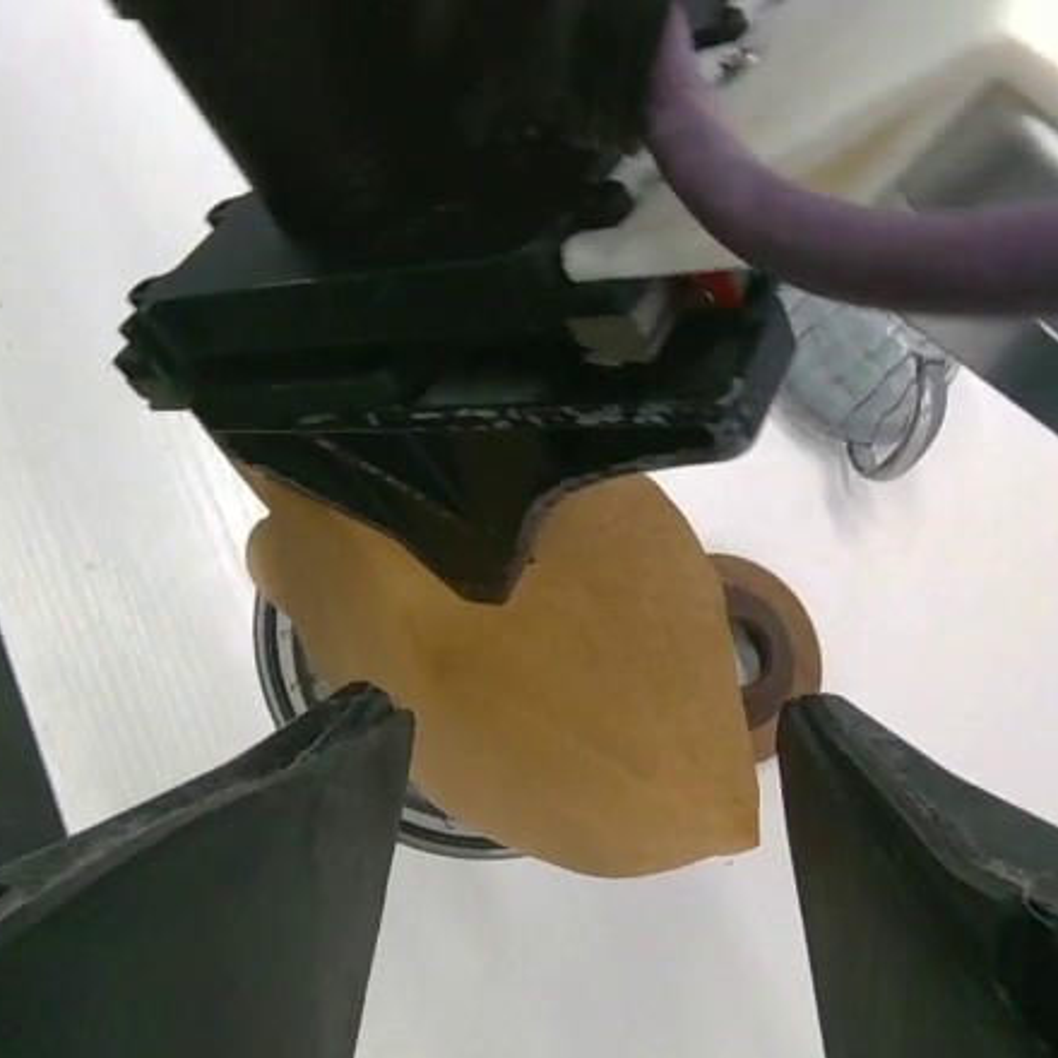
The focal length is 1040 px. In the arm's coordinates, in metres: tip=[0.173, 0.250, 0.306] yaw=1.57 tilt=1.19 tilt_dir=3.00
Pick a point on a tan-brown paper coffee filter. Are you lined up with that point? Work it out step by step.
Tan-brown paper coffee filter: at (563, 686)
Spot straight below the gripper: (493, 749)
Offset right in the picture ≈ 0.012 m
Offset up in the picture ≈ 0.012 m
Picture right, in the arm's axes = (cos(yaw), sin(yaw)) = (cos(1.57), sin(1.57)) = (0.001, 1.000)
Picture up, in the arm's axes = (-sin(yaw), cos(yaw)) = (-1.000, 0.001)
Move = offset right × picture right + offset up × picture up = 0.012 × (0.001, 1.000) + 0.012 × (-1.000, 0.001) = (-0.012, 0.012) m
Goal = tip + move = (0.173, 0.250) + (-0.012, 0.012) = (0.161, 0.262) m
Length of the move = √((-0.012)² + 0.012²) = 0.017 m
Lined up (within 0.02 m)? 0.017 < 0.02, so yes
